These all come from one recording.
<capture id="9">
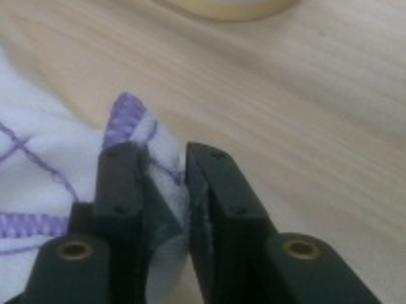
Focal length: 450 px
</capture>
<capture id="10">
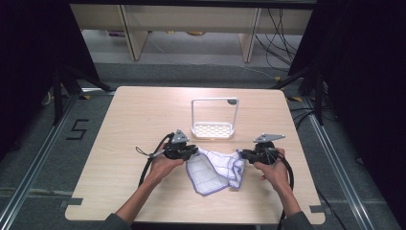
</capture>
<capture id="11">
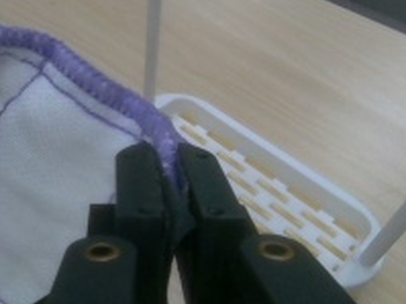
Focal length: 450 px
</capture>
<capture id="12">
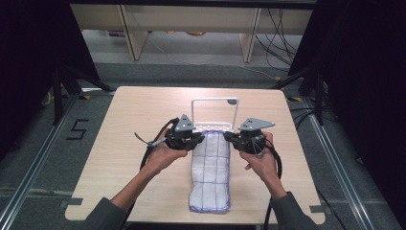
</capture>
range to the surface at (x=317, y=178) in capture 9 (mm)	154
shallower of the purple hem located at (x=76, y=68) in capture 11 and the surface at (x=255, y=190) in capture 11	purple hem located at (x=76, y=68) in capture 11
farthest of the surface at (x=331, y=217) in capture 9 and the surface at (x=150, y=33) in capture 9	surface at (x=150, y=33) in capture 9
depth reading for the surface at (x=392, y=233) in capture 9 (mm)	146
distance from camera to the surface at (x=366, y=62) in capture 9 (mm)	178
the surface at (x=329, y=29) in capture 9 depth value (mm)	186
